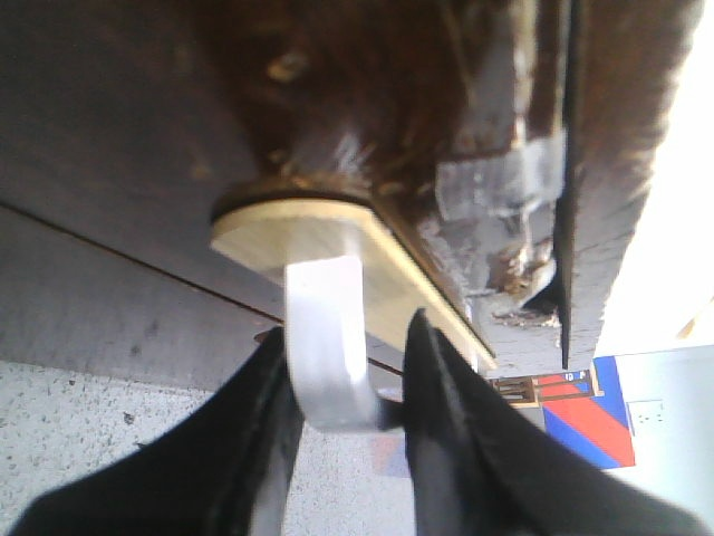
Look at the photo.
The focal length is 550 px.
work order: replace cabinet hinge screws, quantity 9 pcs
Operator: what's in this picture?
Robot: it's a close-up of dark gripper fingers by a pale piece on a glossy dark brown surface.
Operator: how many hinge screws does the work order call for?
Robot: it calls for 9 pcs.
Operator: Which lies at a shorter distance from the camera: the point at column 368, row 252 or the spot at column 137, row 491?
Robot: The spot at column 137, row 491 is the nearer one.
Operator: Estimate how far from the lens the spot at column 476, row 277 is. No need to be exact.
Robot: Close to 13 centimeters.
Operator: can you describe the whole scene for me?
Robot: a glossy dark brown surface fills much of the top, with a cream-coloured strip along it and a white piece near the dark gripper fingers at the bottom. there's a speckled grey area at the lower left. off to the right it's bright and pale, with a patch of red and blue.
Operator: Estimate depth: the point at column 326, row 334. No need to be exact.
Robot: Approximately 10 centimeters.
